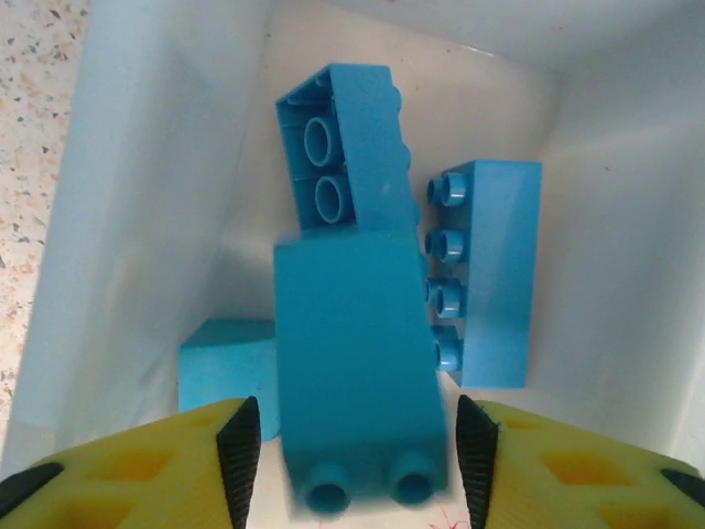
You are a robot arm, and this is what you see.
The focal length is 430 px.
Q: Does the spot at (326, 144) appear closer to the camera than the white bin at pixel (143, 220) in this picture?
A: No.
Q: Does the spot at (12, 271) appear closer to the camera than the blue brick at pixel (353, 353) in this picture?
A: No.
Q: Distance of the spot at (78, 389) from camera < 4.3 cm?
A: No.
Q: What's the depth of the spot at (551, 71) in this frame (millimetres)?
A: 141 mm.
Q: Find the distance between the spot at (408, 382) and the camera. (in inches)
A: 3.2 in.
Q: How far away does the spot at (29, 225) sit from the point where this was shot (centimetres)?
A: 13.6 cm.
